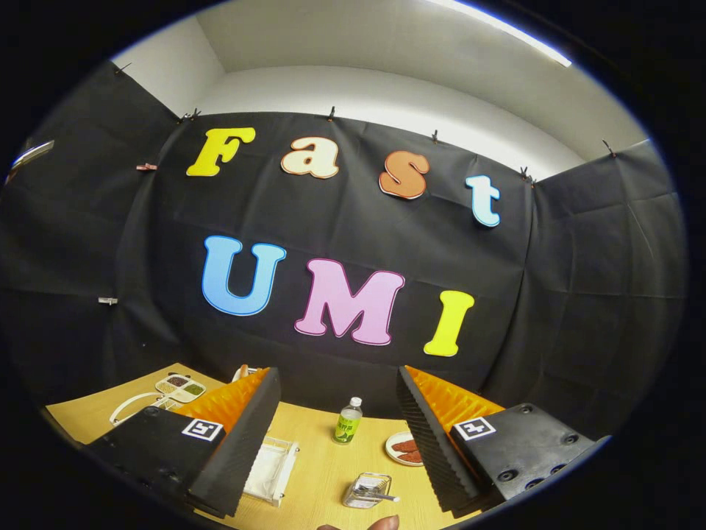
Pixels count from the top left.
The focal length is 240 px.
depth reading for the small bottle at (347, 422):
51.2 cm
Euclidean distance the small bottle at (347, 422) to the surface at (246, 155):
117.3 cm
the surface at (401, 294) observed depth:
86.6 cm
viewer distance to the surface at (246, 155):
87.1 cm
